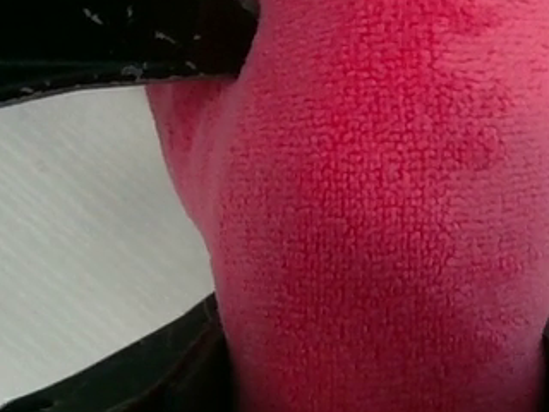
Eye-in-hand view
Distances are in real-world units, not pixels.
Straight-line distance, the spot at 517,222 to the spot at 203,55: 0.05 m.
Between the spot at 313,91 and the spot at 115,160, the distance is 0.08 m.
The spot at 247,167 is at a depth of 0.10 m.
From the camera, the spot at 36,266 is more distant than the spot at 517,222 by 0.09 m.
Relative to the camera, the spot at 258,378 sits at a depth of 0.10 m.
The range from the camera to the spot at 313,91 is 0.09 m.
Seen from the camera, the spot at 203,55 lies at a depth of 0.10 m.
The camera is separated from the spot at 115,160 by 0.17 m.
